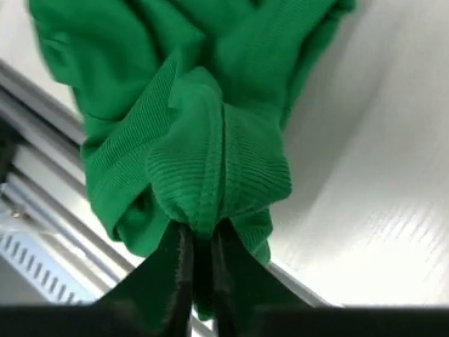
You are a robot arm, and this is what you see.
Give me the side offset to the cloth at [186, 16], measured from the fingertips. Report lengths in inches.
Left 0.5 in.

With 20 in more along my pointing direction, would I still be short of the cloth?
No.

